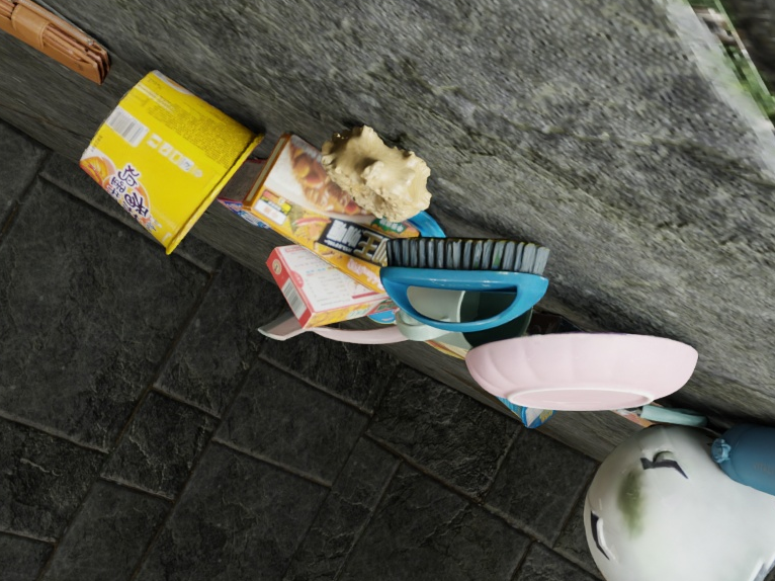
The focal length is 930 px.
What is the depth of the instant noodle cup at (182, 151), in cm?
82.2
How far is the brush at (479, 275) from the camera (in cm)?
71.3
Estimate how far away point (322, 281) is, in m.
0.864
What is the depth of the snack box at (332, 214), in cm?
80.9
